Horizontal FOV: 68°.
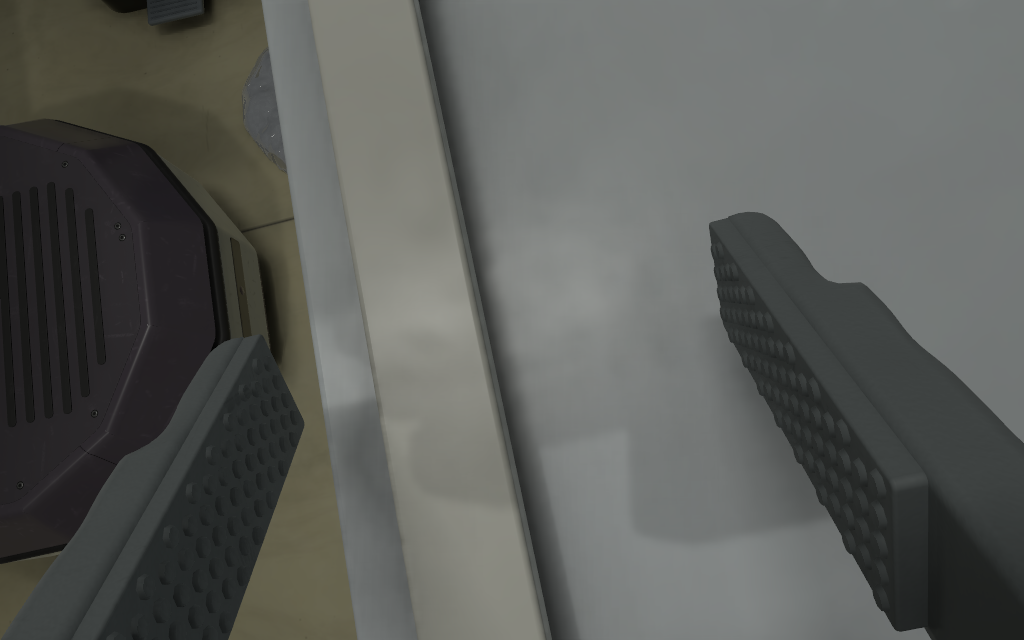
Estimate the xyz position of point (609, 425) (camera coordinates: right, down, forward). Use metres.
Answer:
(0.022, 0.023, 0.168)

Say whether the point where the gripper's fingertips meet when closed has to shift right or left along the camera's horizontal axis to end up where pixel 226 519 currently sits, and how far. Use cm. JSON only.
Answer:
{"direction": "left", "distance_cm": 3.9}

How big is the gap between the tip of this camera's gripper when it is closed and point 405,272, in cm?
3.0

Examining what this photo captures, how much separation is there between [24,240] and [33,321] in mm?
98

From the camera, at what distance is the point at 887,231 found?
0.167 metres

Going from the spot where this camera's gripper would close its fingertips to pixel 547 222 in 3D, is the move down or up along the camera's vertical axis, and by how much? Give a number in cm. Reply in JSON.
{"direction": "up", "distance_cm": 2.3}

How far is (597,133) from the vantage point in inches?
7.16

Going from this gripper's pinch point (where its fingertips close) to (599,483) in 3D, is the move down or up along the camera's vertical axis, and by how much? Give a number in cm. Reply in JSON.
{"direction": "down", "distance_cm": 3.6}

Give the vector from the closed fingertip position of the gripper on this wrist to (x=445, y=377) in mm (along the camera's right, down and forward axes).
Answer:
(-11, 12, 14)

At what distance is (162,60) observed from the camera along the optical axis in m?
1.185

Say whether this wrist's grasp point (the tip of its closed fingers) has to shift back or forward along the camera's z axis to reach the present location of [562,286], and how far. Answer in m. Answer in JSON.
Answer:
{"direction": "forward", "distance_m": 0.030}

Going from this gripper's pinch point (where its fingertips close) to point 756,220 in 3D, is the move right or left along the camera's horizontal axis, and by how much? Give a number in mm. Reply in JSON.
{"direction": "right", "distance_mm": 44}

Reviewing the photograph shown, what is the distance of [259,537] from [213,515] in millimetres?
14

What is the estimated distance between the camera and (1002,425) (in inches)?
2.95

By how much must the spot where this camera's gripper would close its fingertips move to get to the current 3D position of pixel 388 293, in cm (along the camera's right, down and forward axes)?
(-2.3, -0.6, 2.0)

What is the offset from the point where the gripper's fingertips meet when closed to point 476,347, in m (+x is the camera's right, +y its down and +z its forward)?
(-0.004, 0.006, 0.015)

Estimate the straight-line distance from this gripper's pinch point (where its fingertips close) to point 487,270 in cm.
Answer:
3.5

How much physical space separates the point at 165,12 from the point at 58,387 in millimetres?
635

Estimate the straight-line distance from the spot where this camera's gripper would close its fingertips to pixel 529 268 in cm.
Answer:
3.5

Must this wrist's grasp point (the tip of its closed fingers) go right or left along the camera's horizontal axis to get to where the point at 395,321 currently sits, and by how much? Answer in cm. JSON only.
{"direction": "left", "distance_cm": 2.2}
